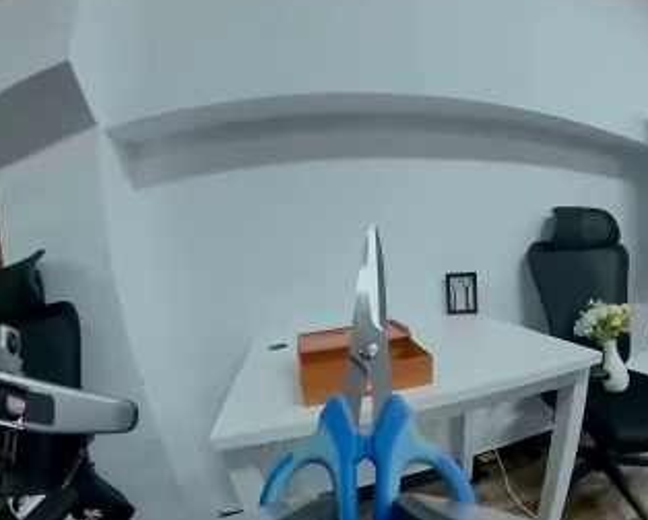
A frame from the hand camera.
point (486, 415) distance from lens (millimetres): 1354
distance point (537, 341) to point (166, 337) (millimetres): 1263
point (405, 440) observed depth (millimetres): 99
